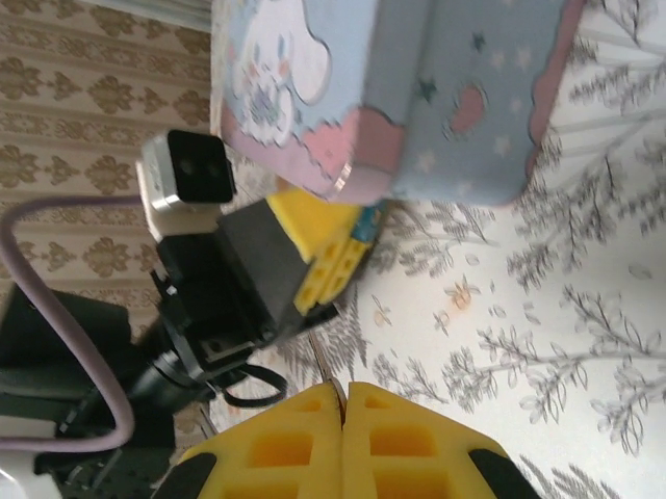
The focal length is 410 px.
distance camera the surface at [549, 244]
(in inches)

5.3

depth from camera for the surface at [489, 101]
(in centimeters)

12.0

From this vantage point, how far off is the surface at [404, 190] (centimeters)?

12.1

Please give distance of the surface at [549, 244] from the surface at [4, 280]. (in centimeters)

76.4

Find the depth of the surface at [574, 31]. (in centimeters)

12.7

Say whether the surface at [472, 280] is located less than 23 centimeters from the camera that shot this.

yes

